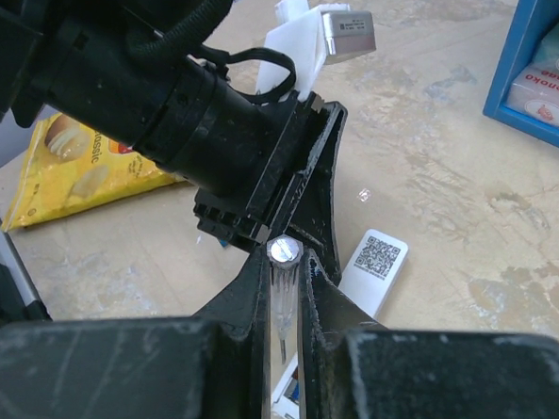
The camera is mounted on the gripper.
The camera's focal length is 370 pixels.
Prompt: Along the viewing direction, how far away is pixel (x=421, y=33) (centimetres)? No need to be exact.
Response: Approx. 43cm.

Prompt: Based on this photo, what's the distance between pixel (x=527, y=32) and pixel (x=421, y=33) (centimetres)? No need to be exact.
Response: Approx. 17cm.

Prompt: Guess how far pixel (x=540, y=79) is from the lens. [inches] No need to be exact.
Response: Approx. 12in.

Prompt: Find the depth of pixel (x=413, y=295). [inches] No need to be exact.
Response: Approx. 11in.

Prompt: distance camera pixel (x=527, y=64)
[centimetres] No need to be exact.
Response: Approx. 31cm.

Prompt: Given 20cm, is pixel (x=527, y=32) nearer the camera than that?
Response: No.

